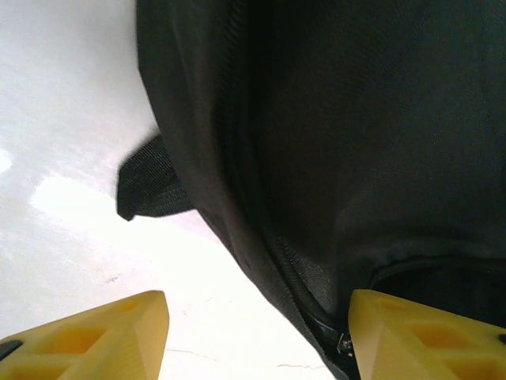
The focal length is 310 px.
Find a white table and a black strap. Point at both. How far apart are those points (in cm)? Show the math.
White table: pixel (63, 158), depth ~ 16.2 cm
Black strap: pixel (150, 179), depth ~ 17.9 cm
Offset in the image plane ~ 4.1 cm
Depth offset = 17.9 - 16.2 = 1.7 cm
Straight-line distance = sqrt(offset in the image plane**2 + depth offset**2) = sqrt(4.1**2 + 1.7**2) = 4.4 cm
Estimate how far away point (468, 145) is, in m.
0.18
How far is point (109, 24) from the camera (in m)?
0.15
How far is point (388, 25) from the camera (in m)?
0.15
